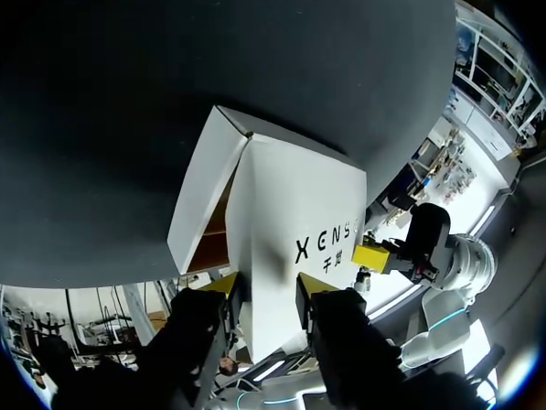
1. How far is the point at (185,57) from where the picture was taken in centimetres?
Approximately 6.9cm.
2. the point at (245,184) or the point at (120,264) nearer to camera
The point at (245,184).
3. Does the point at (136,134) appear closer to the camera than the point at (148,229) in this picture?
Yes.
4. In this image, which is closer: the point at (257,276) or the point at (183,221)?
The point at (257,276).
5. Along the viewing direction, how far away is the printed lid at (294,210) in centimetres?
Approximately 12.1cm.
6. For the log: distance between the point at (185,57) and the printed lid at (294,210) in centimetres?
Approximately 11.1cm.
